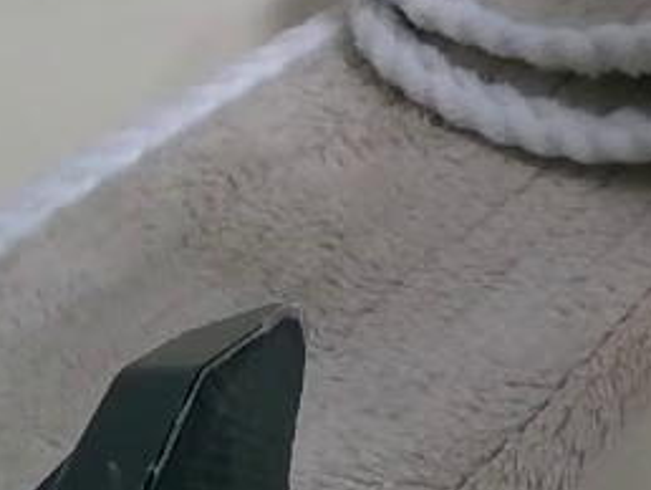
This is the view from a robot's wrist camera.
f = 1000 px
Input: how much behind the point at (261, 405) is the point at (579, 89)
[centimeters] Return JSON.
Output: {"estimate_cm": 9.3}
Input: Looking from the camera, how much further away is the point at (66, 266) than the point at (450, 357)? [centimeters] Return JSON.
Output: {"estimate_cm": 2.7}
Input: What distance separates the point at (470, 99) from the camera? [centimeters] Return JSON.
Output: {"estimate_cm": 18.9}
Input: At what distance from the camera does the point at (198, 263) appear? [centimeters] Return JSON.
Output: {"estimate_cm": 17.4}
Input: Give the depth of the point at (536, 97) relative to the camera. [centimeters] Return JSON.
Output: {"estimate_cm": 18.6}
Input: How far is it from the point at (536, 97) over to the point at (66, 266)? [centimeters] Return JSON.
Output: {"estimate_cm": 8.9}
